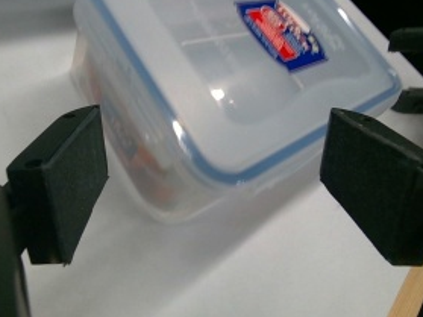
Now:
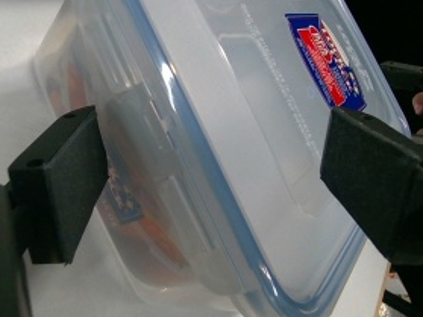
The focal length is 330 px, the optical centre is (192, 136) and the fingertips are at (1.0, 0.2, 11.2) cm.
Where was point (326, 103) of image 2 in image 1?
[275, 62]
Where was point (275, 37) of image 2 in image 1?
[226, 22]
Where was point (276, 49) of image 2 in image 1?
[226, 31]
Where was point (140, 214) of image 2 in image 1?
[136, 147]
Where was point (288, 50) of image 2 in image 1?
[239, 30]
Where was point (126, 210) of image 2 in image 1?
[129, 147]
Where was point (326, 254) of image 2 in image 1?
[269, 149]
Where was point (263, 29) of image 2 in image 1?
[213, 19]
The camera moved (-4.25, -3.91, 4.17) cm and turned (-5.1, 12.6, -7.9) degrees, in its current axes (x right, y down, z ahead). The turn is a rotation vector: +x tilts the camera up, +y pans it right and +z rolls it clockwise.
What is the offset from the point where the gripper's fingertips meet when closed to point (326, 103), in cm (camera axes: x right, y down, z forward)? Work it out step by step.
In image 1: (275, 62)
Lens distortion: small
Corrected for the turn = (275, 62) rotated by (5.1, -12.6, 7.9) degrees = (213, 41)
Disparity in x = 213 - 326 = -113 px
Pixels from centre = 213 - 192 = 21 px
Depth = (focal length * move right - pixels from centre * move ahead) / disparity = (330 * (-4.25) - 21 * 4.17) / (-113) = (-1402.5 - 87.57) / (-113) = -1490.07 / (-113) = 13.2 cm
Right of the camera = (x - centre x) * depth / focal length = (326 - 192) * 13.2 / 330 = 5.4 cm
Down from the camera = (y - centre y) * depth / focal length = (103 - 136) * 13.2 / 330 = -1.3 cm
Offset = (right, down, depth) - fingertips = (5.4, -1.3, 13.2) - (1.0, 0.2, 11.2) = (4.4, -1.5, 2.0) cm
Between the fingers? no
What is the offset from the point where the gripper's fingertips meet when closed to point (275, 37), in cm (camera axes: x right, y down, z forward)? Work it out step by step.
In image 1: (226, 22)
Lens distortion: small
Corrected for the turn = (226, 22) rotated by (5.1, -12.6, 7.9) degrees = (171, -11)
Disparity in x = 171 - 275 = -104 px
Pixels from centre = 171 - 192 = -21 px
Depth = (focal length * move right - pixels from centre * move ahead) / disparity = (330 * (-4.25) - (-21) * 4.17) / (-104) = (-1402.5 - (-87.57)) / (-104) = -1314.93 / (-104) = 12.6 cm
Right of the camera = (x - centre x) * depth / focal length = (275 - 192) * 12.6 / 330 = 3.2 cm
Down from the camera = (y - centre y) * depth / focal length = (37 - 136) * 12.6 / 330 = -3.8 cm
Offset = (right, down, depth) - fingertips = (3.2, -3.8, 12.6) - (1.0, 0.2, 11.2) = (2.2, -4.0, 1.4) cm
Between the fingers? no
